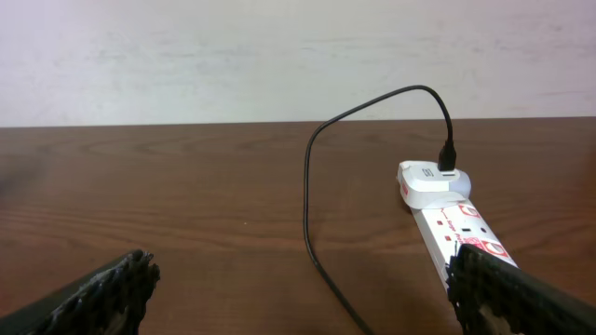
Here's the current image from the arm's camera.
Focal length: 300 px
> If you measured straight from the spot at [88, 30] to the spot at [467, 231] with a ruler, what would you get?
Roughly 66.6 centimeters.
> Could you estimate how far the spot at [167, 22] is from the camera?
Roughly 52.3 centimeters.
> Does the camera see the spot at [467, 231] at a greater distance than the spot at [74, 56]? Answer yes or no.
No.
